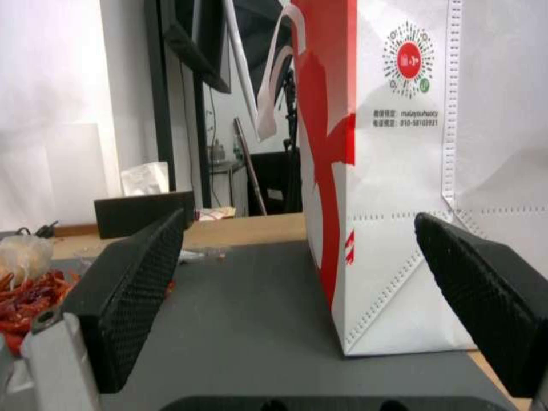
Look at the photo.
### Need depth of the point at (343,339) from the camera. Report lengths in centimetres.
I'd estimate 24.2 cm.

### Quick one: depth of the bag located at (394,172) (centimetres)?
Estimated at 22.4 cm.

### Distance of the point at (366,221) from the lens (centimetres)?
Maybe 22.9 cm.

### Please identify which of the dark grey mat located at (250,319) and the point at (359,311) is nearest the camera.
The nearer one is the point at (359,311).

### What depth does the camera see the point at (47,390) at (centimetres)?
Maybe 6.1 cm.

